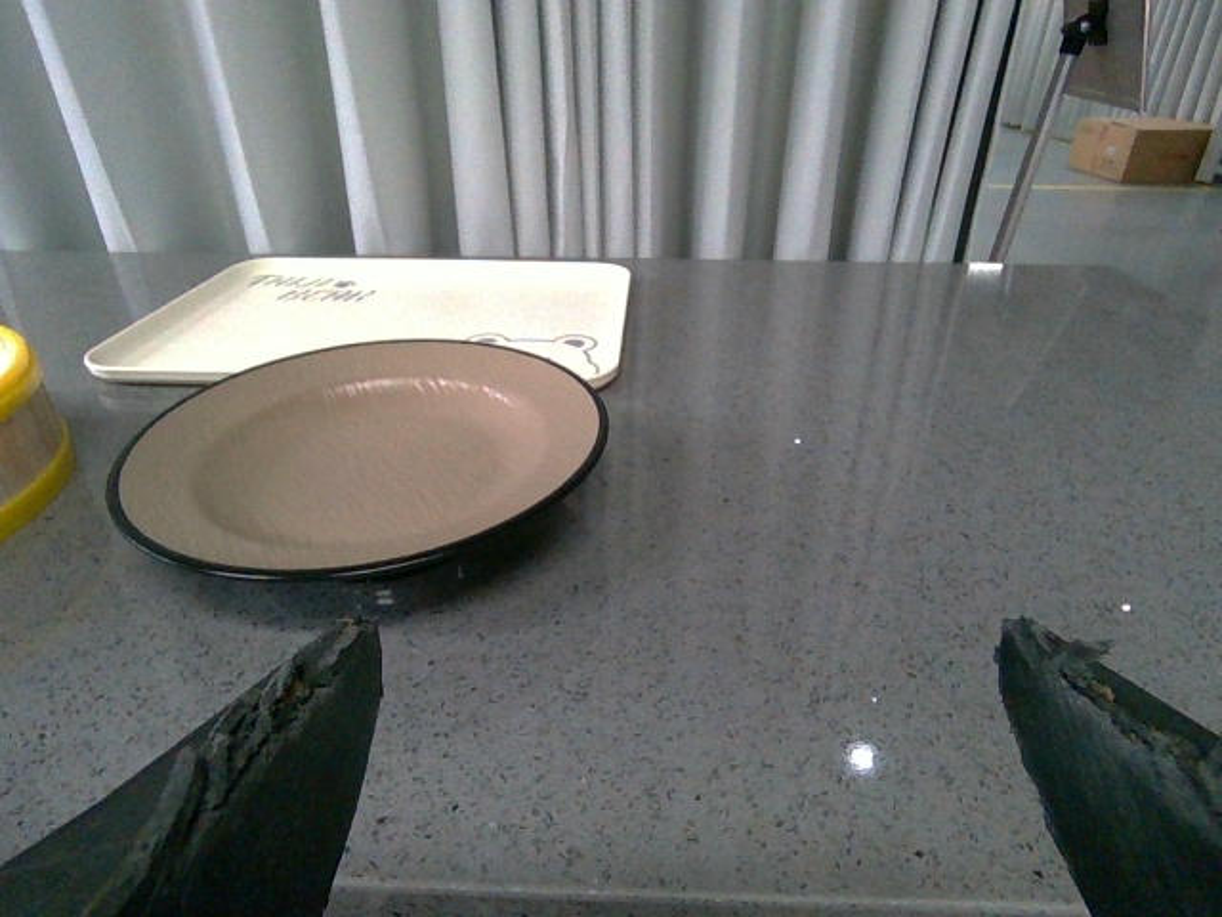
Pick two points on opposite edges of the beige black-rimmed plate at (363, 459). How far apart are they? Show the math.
Actual span: about 21.7 cm
Edge pixels: (106, 496), (605, 425)
Span in pixels = sqrt((605 - 106)^2 + (496 - 425)^2) = 504 px
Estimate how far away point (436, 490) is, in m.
0.365
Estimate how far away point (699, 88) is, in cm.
73.4
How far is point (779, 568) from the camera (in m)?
0.351
